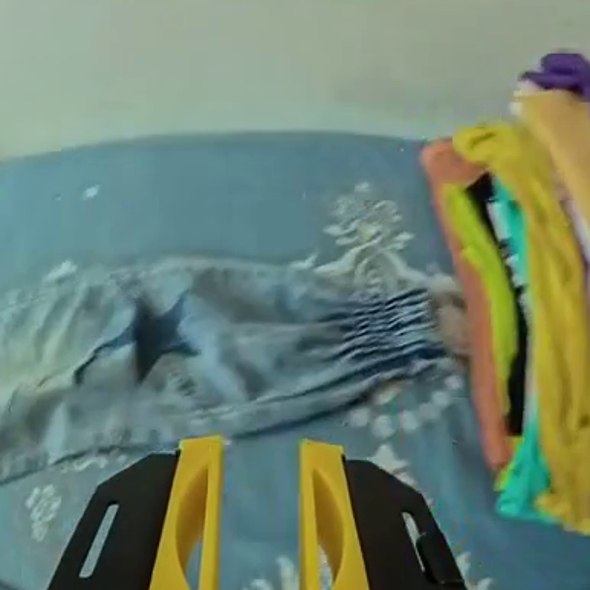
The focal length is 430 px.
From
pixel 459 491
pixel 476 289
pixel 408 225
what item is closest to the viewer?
pixel 459 491

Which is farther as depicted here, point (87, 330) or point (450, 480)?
point (87, 330)

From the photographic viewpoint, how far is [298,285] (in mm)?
534

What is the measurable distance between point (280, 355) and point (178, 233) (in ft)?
0.806

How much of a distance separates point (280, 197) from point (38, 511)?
20.23 inches

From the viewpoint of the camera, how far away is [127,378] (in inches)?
18.34

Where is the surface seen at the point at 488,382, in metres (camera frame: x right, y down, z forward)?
(0.197, 0.077, 0.408)

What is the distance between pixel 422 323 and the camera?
19.58 inches

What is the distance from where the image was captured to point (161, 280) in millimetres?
548

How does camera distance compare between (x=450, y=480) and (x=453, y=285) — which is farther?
(x=453, y=285)

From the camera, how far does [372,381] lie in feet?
1.476

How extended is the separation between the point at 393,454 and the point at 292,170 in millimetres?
451

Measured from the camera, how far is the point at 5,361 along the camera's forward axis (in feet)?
1.612

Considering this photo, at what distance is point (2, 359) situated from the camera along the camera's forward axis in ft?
1.618

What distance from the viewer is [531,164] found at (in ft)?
1.270

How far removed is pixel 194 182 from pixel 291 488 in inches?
18.89

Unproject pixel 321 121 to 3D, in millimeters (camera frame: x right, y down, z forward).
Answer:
(47, -298, 732)

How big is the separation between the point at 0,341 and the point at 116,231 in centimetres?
22.6

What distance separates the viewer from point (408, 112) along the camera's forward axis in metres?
0.704

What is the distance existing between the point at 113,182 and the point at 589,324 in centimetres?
67.4

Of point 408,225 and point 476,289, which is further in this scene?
point 408,225

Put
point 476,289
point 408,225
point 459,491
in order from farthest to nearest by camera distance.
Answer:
point 408,225, point 476,289, point 459,491

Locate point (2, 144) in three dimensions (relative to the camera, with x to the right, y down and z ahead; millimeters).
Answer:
(-569, -356, 764)
